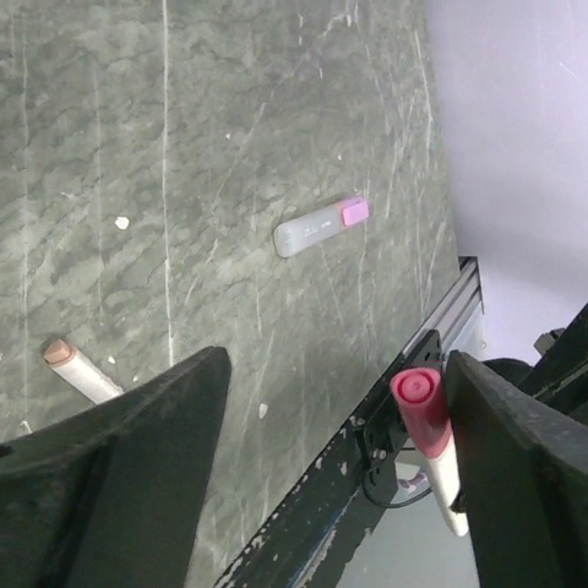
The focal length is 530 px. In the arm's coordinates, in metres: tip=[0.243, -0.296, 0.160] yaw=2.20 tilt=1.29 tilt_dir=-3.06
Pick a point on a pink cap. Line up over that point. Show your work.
Pink cap: pixel (418, 392)
Where the gripper would land: (28, 347)
Offset right in the picture ≈ 0.004 m
Offset up in the picture ≈ -0.008 m
Picture right, in the arm's axes = (cos(yaw), sin(yaw)) = (cos(2.20), sin(2.20)) = (-0.589, 0.808)
Picture up, in the arm's axes = (-sin(yaw), cos(yaw)) = (-0.808, -0.589)
Move = offset right * picture right + offset up * picture up = 0.004 * (-0.589, 0.808) + (-0.008) * (-0.808, -0.589) = (0.004, 0.008) m
New position = tip + move = (0.243, -0.296) + (0.004, 0.008) = (0.247, -0.288) m
Length of the move = sqrt(0.004^2 + 0.008^2) = 0.009 m
Lined up already (within 0.02 m)? 0.009 < 0.02, so yes
